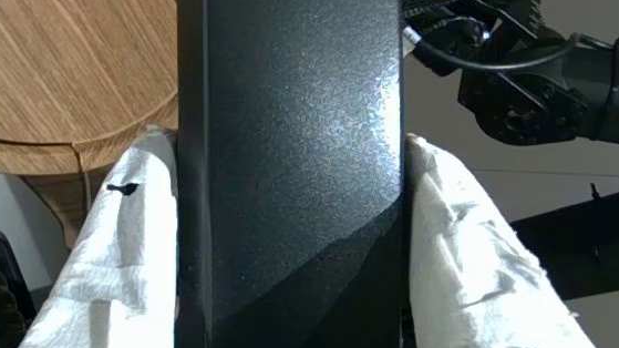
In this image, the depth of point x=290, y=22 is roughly 0.107 meters.
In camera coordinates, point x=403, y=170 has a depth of 0.107 meters.
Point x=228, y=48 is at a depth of 0.104 meters.
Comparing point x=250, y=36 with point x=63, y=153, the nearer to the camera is point x=250, y=36.
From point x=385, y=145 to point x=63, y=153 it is 0.364 meters.
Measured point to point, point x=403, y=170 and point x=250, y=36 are 0.029 meters apart.
